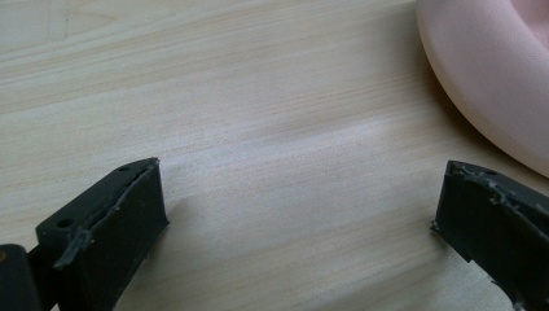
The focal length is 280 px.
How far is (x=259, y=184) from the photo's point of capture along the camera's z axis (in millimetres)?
105

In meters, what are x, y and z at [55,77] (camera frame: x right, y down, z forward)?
(-0.101, -0.036, 0.128)

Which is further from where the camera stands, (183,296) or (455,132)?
(455,132)

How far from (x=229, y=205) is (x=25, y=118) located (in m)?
0.10

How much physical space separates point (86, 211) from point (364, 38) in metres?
0.14

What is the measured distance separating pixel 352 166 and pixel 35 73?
0.15m

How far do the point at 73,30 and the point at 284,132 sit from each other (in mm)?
122

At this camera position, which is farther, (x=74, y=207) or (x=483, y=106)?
(x=483, y=106)

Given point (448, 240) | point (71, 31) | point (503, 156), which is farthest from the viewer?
point (71, 31)

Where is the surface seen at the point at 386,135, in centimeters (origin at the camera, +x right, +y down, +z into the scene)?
(4.6, -0.8, 11.5)

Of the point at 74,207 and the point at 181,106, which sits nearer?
the point at 74,207

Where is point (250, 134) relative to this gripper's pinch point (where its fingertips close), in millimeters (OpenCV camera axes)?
(-19, -16, 1)

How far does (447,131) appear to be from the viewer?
0.12 m

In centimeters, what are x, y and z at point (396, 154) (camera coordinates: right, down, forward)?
(4.8, 0.0, 11.1)

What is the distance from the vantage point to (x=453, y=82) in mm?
107

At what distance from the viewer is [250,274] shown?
0.09 metres

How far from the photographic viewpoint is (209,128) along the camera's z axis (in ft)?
0.38

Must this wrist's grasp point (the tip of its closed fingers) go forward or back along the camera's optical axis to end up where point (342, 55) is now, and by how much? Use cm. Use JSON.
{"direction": "forward", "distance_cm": 2.1}

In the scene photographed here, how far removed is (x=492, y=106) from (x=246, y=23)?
0.11 meters

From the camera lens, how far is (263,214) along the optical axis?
100 millimetres

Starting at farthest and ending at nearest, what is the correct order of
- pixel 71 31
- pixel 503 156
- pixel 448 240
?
pixel 71 31, pixel 503 156, pixel 448 240

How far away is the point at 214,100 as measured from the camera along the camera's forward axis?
12.2cm

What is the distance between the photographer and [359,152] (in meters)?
0.11

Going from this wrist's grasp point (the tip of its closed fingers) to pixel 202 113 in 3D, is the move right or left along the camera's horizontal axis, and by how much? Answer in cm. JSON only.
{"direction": "left", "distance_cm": 4.0}

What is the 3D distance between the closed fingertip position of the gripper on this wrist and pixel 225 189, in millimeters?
30

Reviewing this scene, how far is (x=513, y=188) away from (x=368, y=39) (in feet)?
0.32

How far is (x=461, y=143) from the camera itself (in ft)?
0.37
